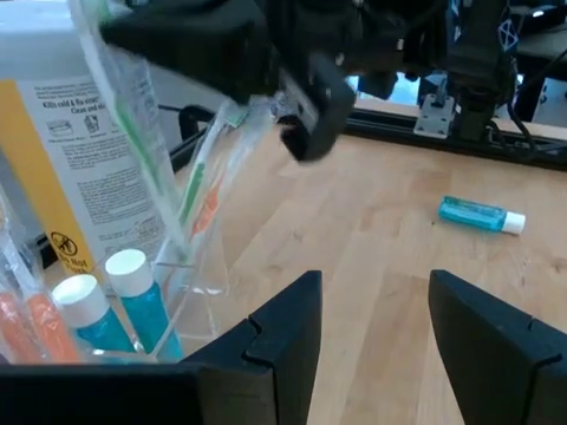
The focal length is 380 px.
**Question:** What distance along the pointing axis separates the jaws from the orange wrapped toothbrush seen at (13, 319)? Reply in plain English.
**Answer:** About 5.6 centimetres, forward only.

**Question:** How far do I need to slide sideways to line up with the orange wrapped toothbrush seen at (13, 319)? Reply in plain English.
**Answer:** I'd say 16.6 centimetres to the left.

